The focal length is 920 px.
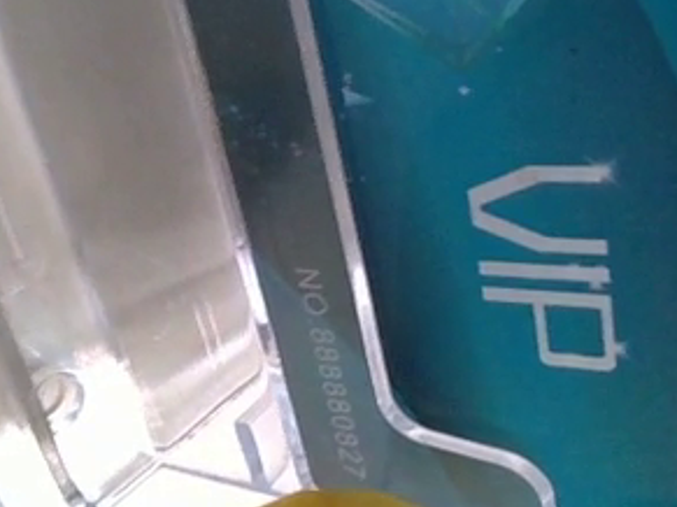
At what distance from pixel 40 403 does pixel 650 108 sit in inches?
2.91

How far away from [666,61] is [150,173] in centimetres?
6.4

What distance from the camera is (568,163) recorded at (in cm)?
7.4

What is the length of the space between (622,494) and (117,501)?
0.063 meters

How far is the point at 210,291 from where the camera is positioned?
12.2 centimetres

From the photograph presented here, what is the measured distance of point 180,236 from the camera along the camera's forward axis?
117 millimetres

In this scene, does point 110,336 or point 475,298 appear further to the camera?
point 110,336

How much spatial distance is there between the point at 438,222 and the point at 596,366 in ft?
0.063

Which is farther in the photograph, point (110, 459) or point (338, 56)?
point (110, 459)

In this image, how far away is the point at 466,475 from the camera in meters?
0.096

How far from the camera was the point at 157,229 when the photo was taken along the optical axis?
0.113 m

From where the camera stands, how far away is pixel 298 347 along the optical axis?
0.097 metres

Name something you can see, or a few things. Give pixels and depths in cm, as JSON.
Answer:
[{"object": "teal card", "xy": [599, 108], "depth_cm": 7.1}]

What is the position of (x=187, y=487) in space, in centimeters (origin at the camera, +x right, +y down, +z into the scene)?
(-2.1, 3.2, 12.7)

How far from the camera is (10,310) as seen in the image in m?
0.100

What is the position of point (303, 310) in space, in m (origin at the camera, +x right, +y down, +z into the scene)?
(-0.004, 0.006, 0.094)

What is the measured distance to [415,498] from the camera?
100mm

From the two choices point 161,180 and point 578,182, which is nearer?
point 578,182
